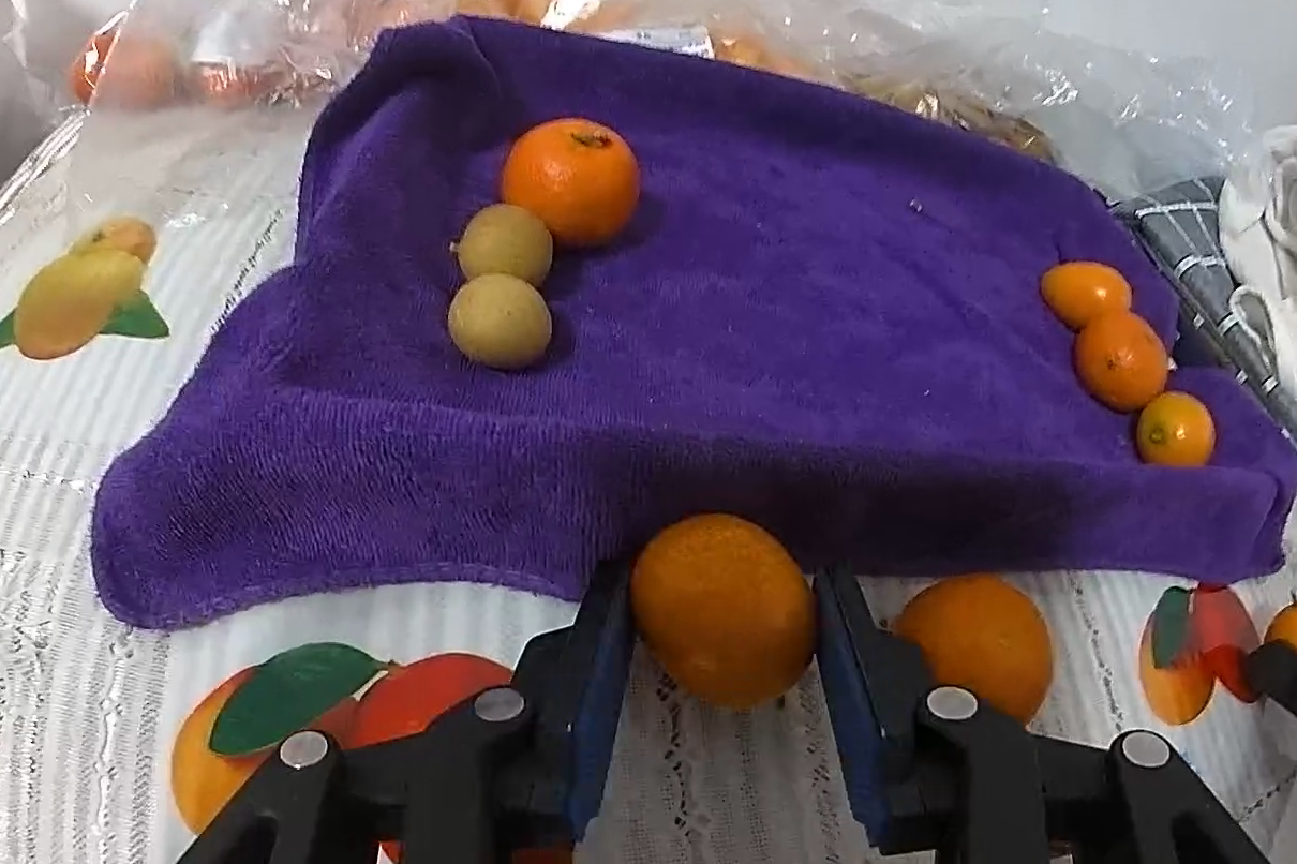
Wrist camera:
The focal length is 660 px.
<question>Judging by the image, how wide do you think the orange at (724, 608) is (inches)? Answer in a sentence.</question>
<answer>The span of the orange at (724, 608) from edge to edge is 1.1 in.</answer>
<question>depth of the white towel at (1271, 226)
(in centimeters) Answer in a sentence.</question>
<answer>The estimated depth of the white towel at (1271, 226) from the camera is 32.3 cm.</answer>
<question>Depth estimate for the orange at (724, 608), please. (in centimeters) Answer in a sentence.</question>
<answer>The z-distance from the camera to the orange at (724, 608) is 10.3 cm.</answer>
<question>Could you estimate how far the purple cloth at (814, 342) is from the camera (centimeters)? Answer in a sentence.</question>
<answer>The estimated depth of the purple cloth at (814, 342) from the camera is 20.1 cm.</answer>
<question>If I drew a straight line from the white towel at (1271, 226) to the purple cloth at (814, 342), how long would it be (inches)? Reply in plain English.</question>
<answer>Straight-line distance, the white towel at (1271, 226) to the purple cloth at (814, 342): 15.2 in.</answer>
